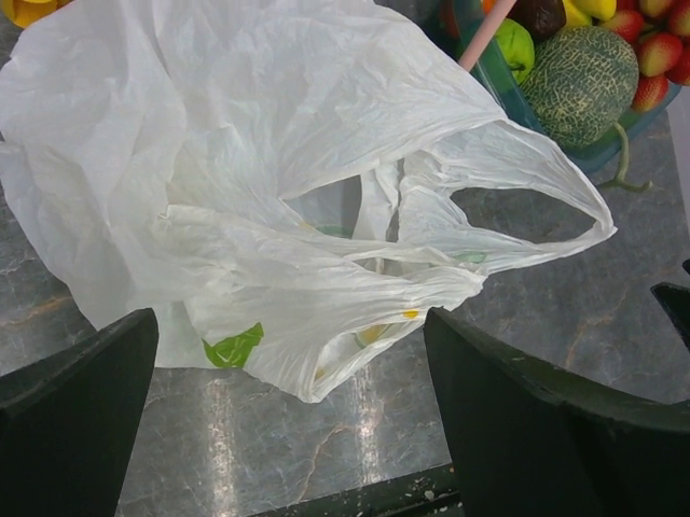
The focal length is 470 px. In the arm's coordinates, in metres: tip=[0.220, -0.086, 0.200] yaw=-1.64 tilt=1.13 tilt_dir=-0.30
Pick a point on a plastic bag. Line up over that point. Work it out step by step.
Plastic bag: at (204, 117)
Going straight down, the gripper lands at: (175, 334)
Error right in the image ~ 0.004 m
Error up in the image ~ 0.134 m
Image right, in the arm's axes = (cos(yaw), sin(yaw)) = (cos(-1.64), sin(-1.64)) = (-0.069, -0.998)
Image up, in the arm's axes = (-sin(yaw), cos(yaw)) = (0.998, -0.069)
Move = error right * image right + error up * image up = 0.004 * (-0.069, -0.998) + 0.134 * (0.998, -0.069) = (0.133, -0.013) m
Target = tip + move = (0.220, -0.086) + (0.133, -0.013) = (0.353, -0.099) m
Distance to move = sqrt(0.133**2 + (-0.013)**2) = 0.134 m
Already lined up (within 0.02 m)? 0.134 >= 0.02, so no
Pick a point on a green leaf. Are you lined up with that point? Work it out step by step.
Green leaf: at (230, 352)
Going straight down, the gripper lands at: (175, 334)
Error right in the image ~ 0.027 m
Error up in the image ~ -0.011 m
Image right, in the arm's axes = (cos(yaw), sin(yaw)) = (cos(-1.64), sin(-1.64)) = (-0.069, -0.998)
Image up, in the arm's axes = (-sin(yaw), cos(yaw)) = (0.998, -0.069)
Move = error right * image right + error up * image up = 0.027 * (-0.069, -0.998) + (-0.011) * (0.998, -0.069) = (-0.013, -0.026) m
Target = tip + move = (0.220, -0.086) + (-0.013, -0.026) = (0.207, -0.112) m
Distance to move = sqrt((-0.013)**2 + (-0.026)**2) = 0.029 m
Lined up (within 0.02 m)? 0.029 >= 0.02, so no
